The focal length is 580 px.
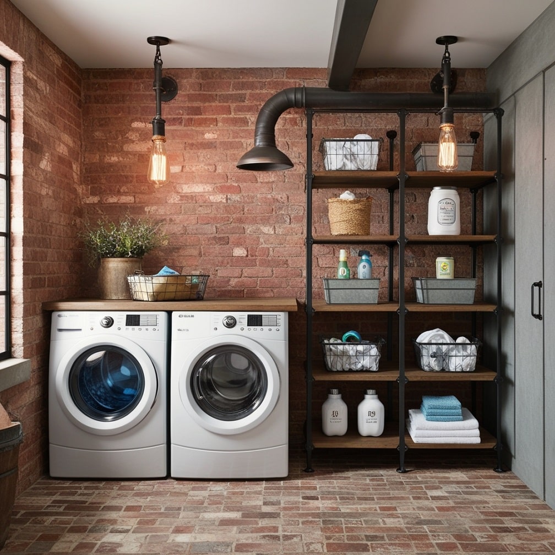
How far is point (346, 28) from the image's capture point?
2.83 metres

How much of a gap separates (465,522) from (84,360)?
2143 mm

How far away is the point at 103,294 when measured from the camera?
353cm

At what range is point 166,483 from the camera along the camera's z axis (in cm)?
318

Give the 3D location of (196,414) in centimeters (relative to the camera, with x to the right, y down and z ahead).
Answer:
(-44, 75, 317)

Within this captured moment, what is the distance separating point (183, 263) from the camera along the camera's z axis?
387 centimetres

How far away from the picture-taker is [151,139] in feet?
12.1

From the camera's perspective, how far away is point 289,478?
3262 mm

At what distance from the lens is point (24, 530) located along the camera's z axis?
2598 millimetres

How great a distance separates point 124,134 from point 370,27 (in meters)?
1.74

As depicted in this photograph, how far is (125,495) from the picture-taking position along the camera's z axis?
3.02m

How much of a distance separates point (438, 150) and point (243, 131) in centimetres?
129

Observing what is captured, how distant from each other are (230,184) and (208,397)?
1425 mm

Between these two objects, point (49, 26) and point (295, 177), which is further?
point (295, 177)

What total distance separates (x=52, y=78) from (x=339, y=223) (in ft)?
6.23

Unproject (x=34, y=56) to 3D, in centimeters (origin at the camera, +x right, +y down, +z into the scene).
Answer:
(-133, -121, 316)

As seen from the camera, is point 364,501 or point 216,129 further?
point 216,129

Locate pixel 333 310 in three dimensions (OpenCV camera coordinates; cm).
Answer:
(32, 19, 331)

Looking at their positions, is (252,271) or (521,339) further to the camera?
(252,271)

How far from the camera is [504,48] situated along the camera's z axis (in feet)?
11.3

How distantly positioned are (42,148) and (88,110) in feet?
2.32
